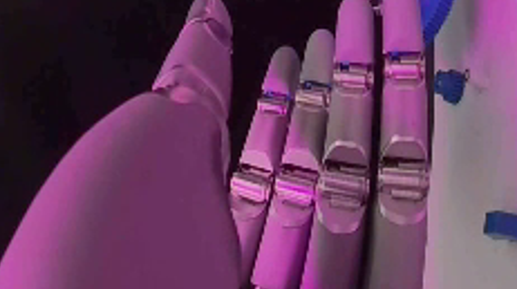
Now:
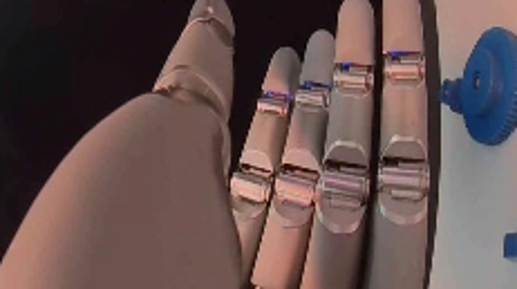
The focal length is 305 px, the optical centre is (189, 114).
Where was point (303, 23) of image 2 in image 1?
[302, 21]
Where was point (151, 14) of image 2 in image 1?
out of view
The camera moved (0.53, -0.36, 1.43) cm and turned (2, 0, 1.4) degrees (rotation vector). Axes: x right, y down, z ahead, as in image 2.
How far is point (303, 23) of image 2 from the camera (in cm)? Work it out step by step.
In image 1: (302, 21)
Lens distortion: too large to triangulate
Depth by eye: about 56.3 cm
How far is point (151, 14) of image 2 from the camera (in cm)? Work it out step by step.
In image 1: out of view, so can't triangulate
Depth by eye: about 66.0 cm
